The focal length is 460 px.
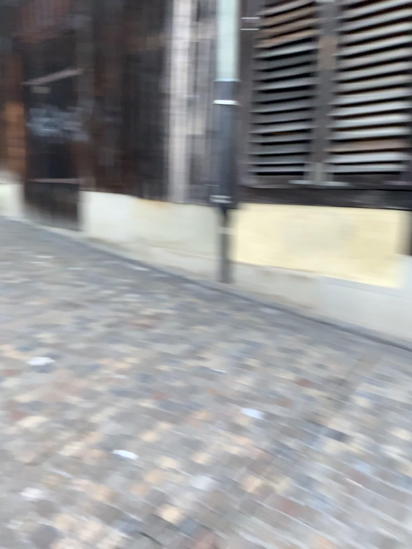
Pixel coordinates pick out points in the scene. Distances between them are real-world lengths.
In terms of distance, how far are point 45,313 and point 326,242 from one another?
2397 millimetres

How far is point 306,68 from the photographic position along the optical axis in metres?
3.95

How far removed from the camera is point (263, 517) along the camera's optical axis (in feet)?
5.82

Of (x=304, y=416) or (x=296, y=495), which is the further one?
(x=304, y=416)

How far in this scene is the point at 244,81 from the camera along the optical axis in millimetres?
4309

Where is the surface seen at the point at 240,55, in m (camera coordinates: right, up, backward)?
(0.33, 1.98, -4.29)

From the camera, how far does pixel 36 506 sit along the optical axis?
68.5 inches

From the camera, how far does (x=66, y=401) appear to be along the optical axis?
2434 mm

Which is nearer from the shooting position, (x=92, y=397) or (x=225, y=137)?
(x=92, y=397)

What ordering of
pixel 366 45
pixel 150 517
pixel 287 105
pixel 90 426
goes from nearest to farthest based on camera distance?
pixel 150 517
pixel 90 426
pixel 366 45
pixel 287 105

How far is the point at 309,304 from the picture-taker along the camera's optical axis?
4125mm

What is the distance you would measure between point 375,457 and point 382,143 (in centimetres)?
236

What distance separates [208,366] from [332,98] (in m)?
2.40

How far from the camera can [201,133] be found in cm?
473

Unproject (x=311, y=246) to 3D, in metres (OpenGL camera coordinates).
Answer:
(0.94, 0.19, -4.09)

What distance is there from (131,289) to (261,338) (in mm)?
1488

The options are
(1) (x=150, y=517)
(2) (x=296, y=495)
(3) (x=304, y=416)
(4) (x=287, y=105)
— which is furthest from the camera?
(4) (x=287, y=105)

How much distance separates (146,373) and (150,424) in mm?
544

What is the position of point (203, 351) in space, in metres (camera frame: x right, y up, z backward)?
(-0.01, -0.58, -3.19)

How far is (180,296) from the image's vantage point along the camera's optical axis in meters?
4.34

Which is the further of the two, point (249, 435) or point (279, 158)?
point (279, 158)

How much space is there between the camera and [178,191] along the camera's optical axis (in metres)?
4.98

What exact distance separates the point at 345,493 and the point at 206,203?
131 inches
